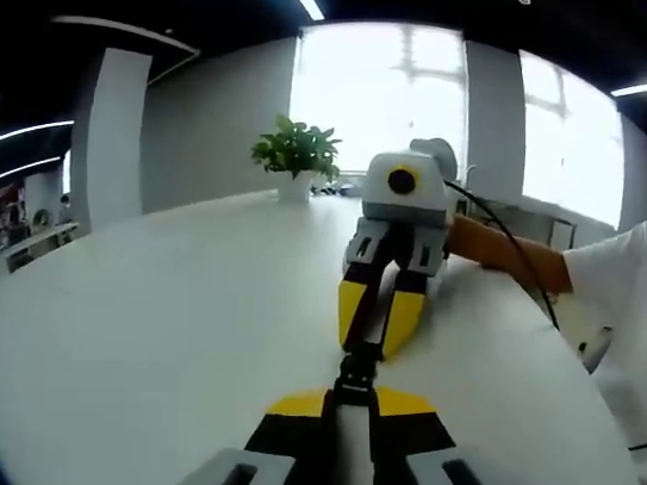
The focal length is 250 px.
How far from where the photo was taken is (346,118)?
2.273 meters

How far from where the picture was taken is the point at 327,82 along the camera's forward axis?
222.0cm

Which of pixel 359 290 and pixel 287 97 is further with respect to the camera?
pixel 287 97

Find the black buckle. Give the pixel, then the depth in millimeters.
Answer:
[356,370], 126 millimeters

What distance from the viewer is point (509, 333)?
16.0cm

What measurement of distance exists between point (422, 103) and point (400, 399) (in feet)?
8.515

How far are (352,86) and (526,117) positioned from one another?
70.61 inches

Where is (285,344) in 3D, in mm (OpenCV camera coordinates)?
(-27, 69, 161)

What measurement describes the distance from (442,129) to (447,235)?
7.822ft

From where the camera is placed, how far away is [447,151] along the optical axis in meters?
0.205

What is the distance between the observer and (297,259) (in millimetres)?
334

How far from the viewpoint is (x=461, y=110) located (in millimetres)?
1963

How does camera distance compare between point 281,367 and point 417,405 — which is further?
point 281,367

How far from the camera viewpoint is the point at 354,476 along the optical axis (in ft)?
0.229

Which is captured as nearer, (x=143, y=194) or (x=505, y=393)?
(x=505, y=393)

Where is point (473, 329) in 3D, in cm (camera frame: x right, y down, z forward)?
(12.2, 6.9, 17.1)

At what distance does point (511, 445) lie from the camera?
0.066m

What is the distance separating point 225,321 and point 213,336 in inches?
0.88

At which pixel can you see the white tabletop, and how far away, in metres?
(129, 330), 0.159 metres
